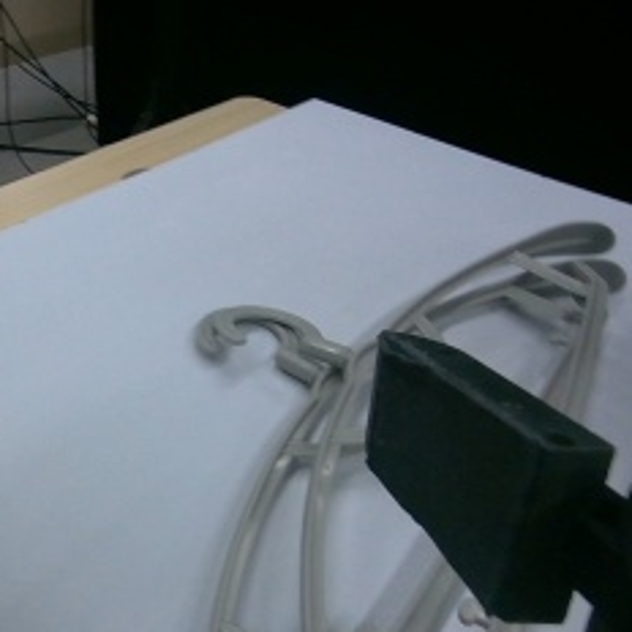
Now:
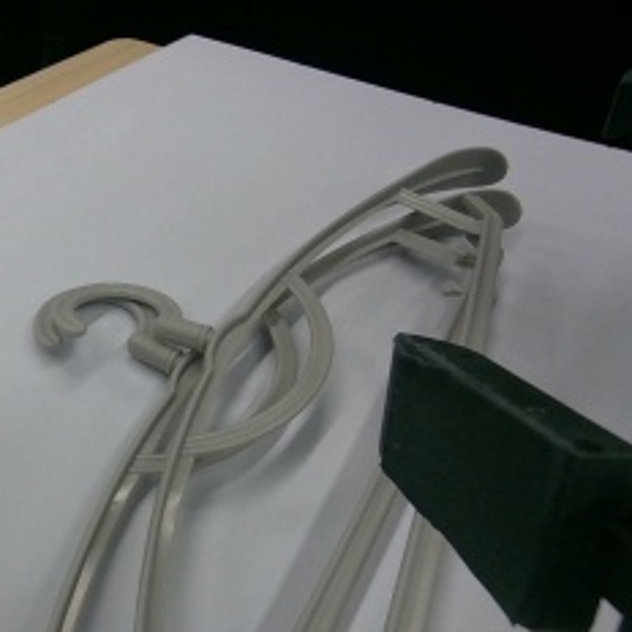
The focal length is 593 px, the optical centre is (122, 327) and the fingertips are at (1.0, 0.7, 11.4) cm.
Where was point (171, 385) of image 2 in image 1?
[313, 392]
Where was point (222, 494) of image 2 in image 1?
[361, 479]
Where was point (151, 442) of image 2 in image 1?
[300, 434]
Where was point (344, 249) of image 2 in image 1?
[463, 297]
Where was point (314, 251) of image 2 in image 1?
[437, 296]
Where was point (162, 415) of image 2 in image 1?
[306, 415]
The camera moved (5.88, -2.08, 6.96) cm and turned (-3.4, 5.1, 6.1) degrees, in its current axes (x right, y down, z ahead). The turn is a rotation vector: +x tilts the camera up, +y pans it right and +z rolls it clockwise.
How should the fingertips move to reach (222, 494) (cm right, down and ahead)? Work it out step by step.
Match in image 1: (361, 479)
Lens distortion: small
Corrected for the turn = (361, 479) rotated by (3.4, -5.1, -6.1) degrees = (311, 416)
Disparity in x = 311 - 222 = 89 px
Pixels from centre = 311 - 122 = 189 px
Depth = (focal length * move right - pixels from centre * move ahead) / disparity = (593 * 5.88 - 189 * 6.96) / 89 = (3486.84 - 1315.44) / 89 = 2171.4 / 89 = 24.4 cm
Right of the camera = (x - centre x) * depth / focal length = (222 - 122) * 24.4 / 593 = 4.1 cm
Down from the camera = (y - centre y) * depth / focal length = (494 - 327) * 24.4 / 593 = 6.9 cm
From the fingertips = (right, down, depth) - fingertips = (4.1, 6.9, 24.4) - (1.0, 0.7, 11.4) = (3.1, 6.2, 13.0) cm
Between the fingers? no
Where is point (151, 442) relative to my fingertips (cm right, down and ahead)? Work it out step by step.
Match in image 1: (300, 434)
Lens distortion: small
Corrected for the turn = (300, 434) rotated by (3.4, -5.1, -6.1) degrees = (251, 380)
Disparity in x = 251 - 151 = 100 px
Pixels from centre = 251 - 122 = 129 px
Depth = (focal length * move right - pixels from centre * move ahead) / disparity = (593 * 5.88 - 129 * 6.96) / 100 = (3486.84 - 897.84) / 100 = 2589 / 100 = 25.9 cm
Right of the camera = (x - centre x) * depth / focal length = (151 - 122) * 25.9 / 593 = 1.3 cm
Down from the camera = (y - centre y) * depth / focal length = (442 - 327) * 25.9 / 593 = 5.0 cm
From the fingertips = (right, down, depth) - fingertips = (1.3, 5.0, 25.9) - (1.0, 0.7, 11.4) = (0.3, 4.3, 14.5) cm
Between the fingers? no
